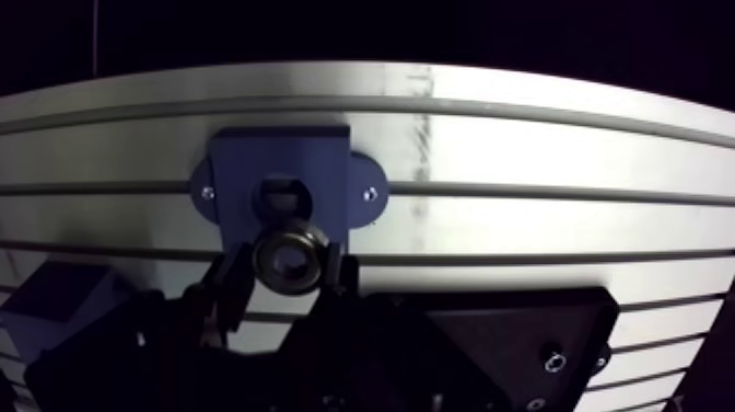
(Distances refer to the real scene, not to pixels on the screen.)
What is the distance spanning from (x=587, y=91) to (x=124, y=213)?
0.311 metres

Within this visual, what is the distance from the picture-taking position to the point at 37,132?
225 mm

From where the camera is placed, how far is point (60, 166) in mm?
237

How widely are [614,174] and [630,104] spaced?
49 millimetres

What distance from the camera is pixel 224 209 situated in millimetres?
225

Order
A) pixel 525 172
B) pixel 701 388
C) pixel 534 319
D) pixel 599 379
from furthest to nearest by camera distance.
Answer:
pixel 701 388, pixel 599 379, pixel 534 319, pixel 525 172

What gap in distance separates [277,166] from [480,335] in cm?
19.1

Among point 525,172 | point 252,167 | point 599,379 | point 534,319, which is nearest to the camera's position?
point 252,167

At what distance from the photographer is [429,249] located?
265mm

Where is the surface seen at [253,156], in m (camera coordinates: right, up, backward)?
(-0.057, 0.032, -0.213)

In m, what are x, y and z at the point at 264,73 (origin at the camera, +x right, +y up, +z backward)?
(-0.055, 0.079, -0.218)

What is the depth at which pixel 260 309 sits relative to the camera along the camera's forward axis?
28.7 cm

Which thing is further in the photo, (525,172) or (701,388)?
(701,388)

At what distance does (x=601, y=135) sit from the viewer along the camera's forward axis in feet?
0.762

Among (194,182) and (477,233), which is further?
(477,233)

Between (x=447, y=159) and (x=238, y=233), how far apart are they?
5.02 inches

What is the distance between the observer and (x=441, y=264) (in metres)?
0.274

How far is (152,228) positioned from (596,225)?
305 millimetres

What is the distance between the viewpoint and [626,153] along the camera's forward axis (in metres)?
0.237

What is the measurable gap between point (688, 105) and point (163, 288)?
1.319 feet

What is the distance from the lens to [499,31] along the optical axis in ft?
0.701

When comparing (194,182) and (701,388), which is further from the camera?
(701,388)

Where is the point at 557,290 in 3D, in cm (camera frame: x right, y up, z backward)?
(14.2, -5.4, -28.1)
